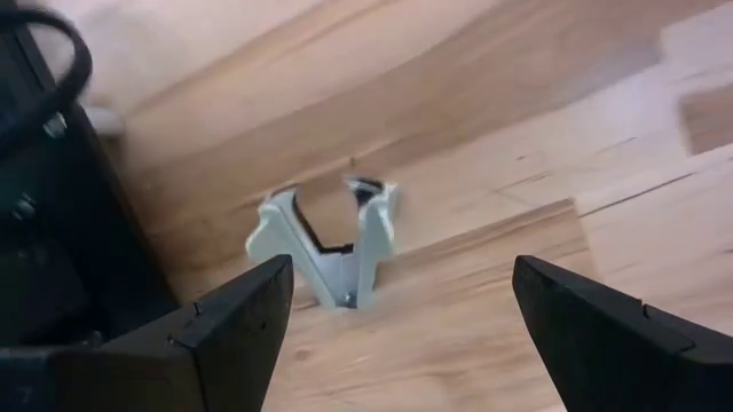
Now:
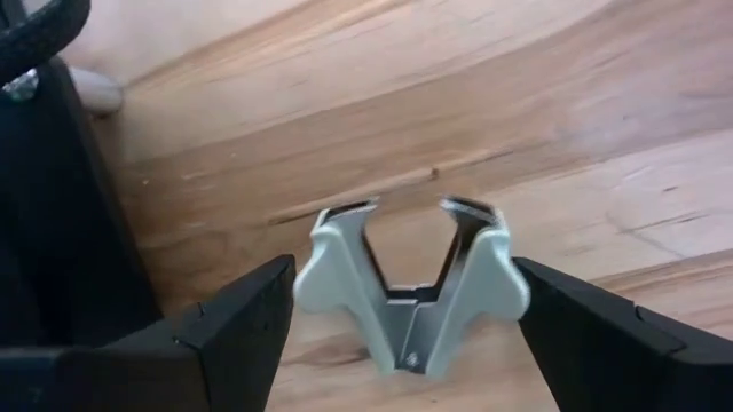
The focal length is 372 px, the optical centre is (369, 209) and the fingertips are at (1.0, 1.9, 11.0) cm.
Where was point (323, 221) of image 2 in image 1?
[268, 200]
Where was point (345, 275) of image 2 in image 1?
[286, 239]
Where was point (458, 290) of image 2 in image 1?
[363, 243]
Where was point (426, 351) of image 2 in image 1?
[354, 291]
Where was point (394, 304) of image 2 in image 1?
[326, 258]
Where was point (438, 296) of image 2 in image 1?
[353, 249]
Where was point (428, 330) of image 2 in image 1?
[353, 275]
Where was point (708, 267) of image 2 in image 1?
[555, 212]
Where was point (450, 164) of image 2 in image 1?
[364, 151]
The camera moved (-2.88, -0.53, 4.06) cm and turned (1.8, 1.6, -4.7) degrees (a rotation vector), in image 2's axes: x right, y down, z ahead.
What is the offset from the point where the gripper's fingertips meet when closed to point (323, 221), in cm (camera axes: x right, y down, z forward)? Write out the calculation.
Same point in image 1: (268, 200)
Lens distortion: small
With the camera's turn undone = (268, 200) rotated by (-1.8, -1.6, 4.7) degrees = (257, 203)
Parallax in x = 257 - 323 = -66 px
Pixels from centre = 257 - 369 = -112 px
Depth = (focal length * move right - pixels from centre * move ahead) / parallax = (372 * (-2.88) - (-112) * 4.06) / (-66) = (-1071.36 - (-454.72)) / (-66) = -616.64 / (-66) = 9.3 cm
Right of the camera = (x - centre x) * depth / focal length = (323 - 369) * 9.3 / 372 = -1.2 cm
Down from the camera = (y - centre y) * depth / focal length = (221 - 209) * 9.3 / 372 = 0.3 cm
From the fingertips = (right, down, depth) - fingertips = (-1.2, 0.3, 9.3) - (1.0, 1.9, 11.0) = (-2.2, -1.6, -1.7) cm
Is that point where the fingertips would close? no
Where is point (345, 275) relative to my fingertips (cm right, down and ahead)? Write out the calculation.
Same point in image 1: (286, 239)
Lens distortion: small
With the camera's turn undone = (286, 239) rotated by (-1.8, -1.6, 4.7) degrees = (272, 244)
Parallax in x = 272 - 345 = -73 px
Pixels from centre = 272 - 369 = -97 px
Depth = (focal length * move right - pixels from centre * move ahead) / parallax = (372 * (-2.88) - (-97) * 4.06) / (-73) = (-1071.36 - (-393.82)) / (-73) = -677.54 / (-73) = 9.3 cm
Right of the camera = (x - centre x) * depth / focal length = (345 - 369) * 9.3 / 372 = -0.6 cm
Down from the camera = (y - centre y) * depth / focal length = (275 - 209) * 9.3 / 372 = 1.7 cm
From the fingertips = (right, down, depth) - fingertips = (-0.6, 1.7, 9.3) - (1.0, 1.9, 11.0) = (-1.6, -0.2, -1.7) cm
Is that point where the fingertips would close? yes
